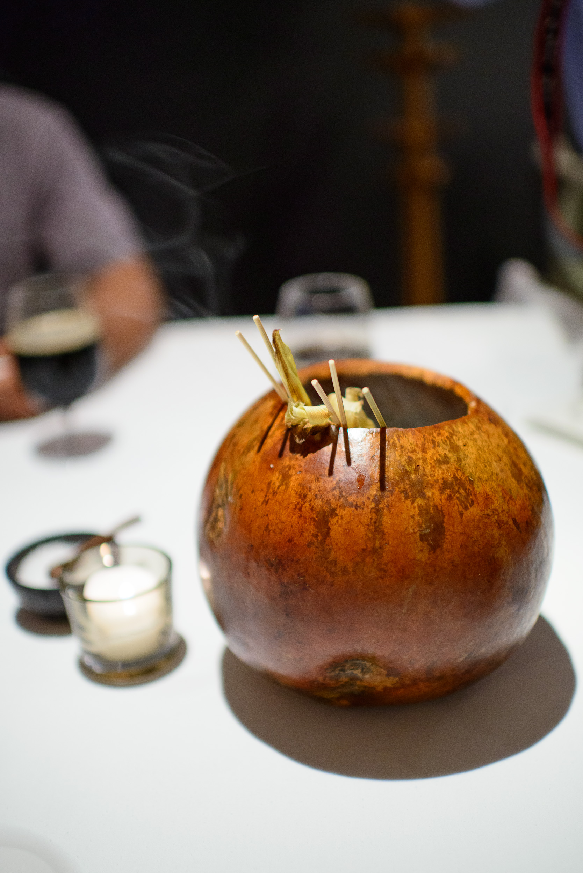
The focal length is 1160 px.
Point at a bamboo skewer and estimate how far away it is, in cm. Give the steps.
Position in the image: (271, 352)
Edges: (255, 315), (290, 399)
Apparent span = √((290 − 255)² + (399 − 315)²) = 91 px
True span ≈ 4.9 cm
Depth = focal length × true span ÷ apparent span = 1160 × 4.9 ÷ 91 = 62.5 cm
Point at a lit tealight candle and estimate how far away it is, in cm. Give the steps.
Position in the image: (126, 612)
Edges: (117, 566), (135, 660)
Apparent span = √((135 − 117)² + (660 − 566)²) = 96 px
True span ≈ 5.8 cm
Depth = focal length × true span ÷ apparent span = 1160 × 5.8 ÷ 96 = 70.1 cm
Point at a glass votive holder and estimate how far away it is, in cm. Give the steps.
Position in the image: (121, 612)
Edges: (107, 544), (135, 682)
Apparent span = √((135 − 107)² + (682 − 544)²) = 141 px
True span ≈ 8.6 cm
Depth = focal length × true span ÷ apparent span = 1160 × 8.6 ÷ 141 = 70.8 cm
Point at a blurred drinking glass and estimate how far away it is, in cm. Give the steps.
Position in the image: (55, 348)
Edges: (43, 275), (72, 455)
Apparent span = √((72 − 43)² + (455 − 275)²) = 182 px
True span ≈ 16.5 cm
Depth = focal length × true span ÷ apparent span = 1160 × 16.5 ÷ 182 = 105.2 cm
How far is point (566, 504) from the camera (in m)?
0.85
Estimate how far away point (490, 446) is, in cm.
62.1
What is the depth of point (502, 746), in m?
0.63
